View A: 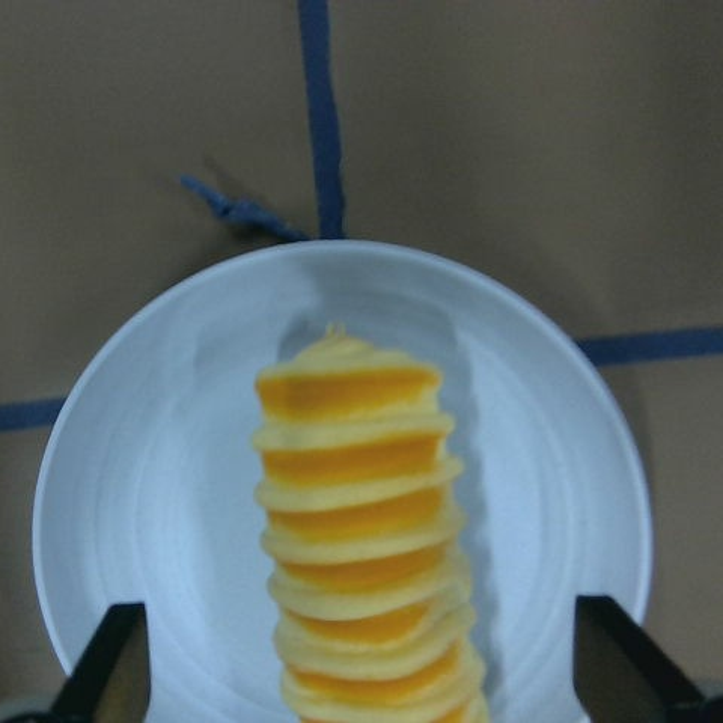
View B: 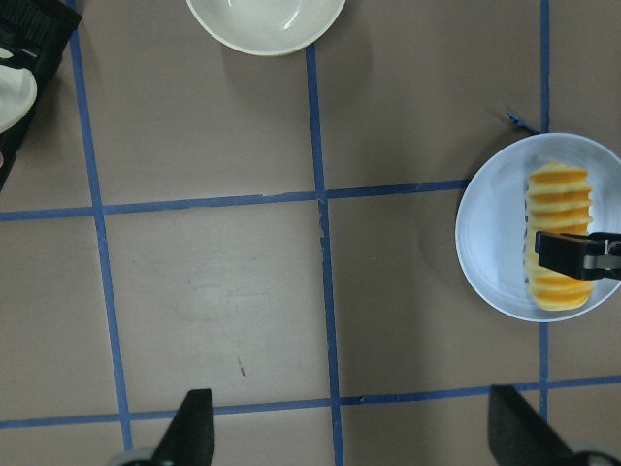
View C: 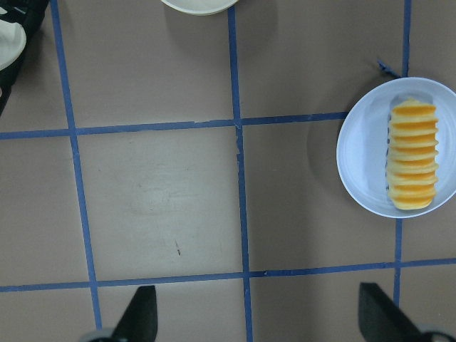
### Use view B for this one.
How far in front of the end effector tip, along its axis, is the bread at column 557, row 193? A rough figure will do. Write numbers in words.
thirty centimetres

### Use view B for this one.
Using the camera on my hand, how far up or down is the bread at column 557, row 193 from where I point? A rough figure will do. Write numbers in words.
up by seven centimetres

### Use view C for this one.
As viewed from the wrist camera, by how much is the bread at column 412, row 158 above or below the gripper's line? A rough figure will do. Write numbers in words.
up by four centimetres

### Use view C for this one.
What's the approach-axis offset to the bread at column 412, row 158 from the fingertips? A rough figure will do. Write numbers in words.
twenty-nine centimetres

